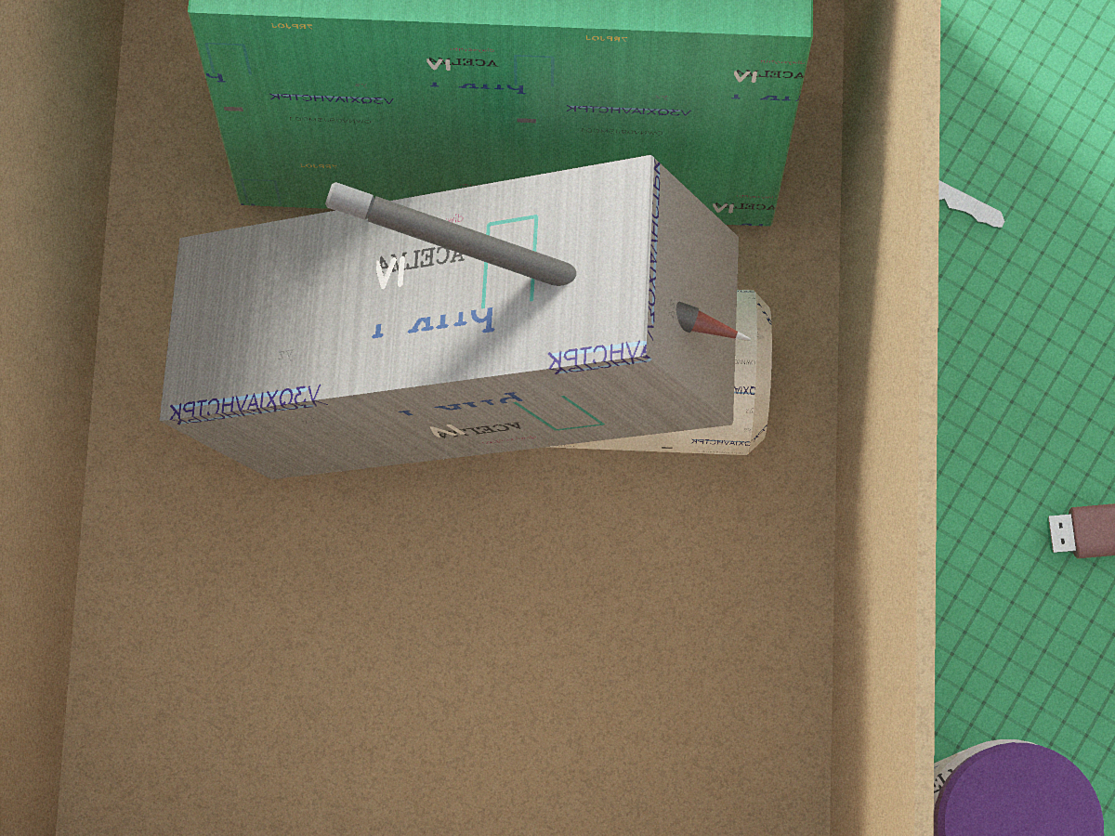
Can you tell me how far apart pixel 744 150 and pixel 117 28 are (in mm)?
261

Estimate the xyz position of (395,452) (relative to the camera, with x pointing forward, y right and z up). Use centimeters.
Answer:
(86.7, -5.8, -1.3)

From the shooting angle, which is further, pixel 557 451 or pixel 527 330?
pixel 557 451

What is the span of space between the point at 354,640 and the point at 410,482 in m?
0.064

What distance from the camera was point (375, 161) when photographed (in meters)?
0.905

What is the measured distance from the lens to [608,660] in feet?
3.011

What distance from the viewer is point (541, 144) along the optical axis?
2.907ft

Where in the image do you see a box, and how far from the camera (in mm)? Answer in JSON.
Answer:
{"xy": [454, 330], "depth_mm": 800}

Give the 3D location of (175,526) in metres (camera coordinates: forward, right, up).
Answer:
(0.928, -0.147, -0.042)

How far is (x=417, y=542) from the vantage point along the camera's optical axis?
0.927 meters

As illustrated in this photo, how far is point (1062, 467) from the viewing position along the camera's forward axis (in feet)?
3.073

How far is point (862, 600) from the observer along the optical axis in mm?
833

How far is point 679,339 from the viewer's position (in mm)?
787

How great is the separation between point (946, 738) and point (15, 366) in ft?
1.221

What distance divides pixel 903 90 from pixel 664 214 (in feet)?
0.284

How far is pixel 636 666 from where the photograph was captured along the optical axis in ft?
3.010

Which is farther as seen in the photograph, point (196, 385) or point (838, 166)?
point (838, 166)

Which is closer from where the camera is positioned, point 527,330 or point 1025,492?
point 527,330
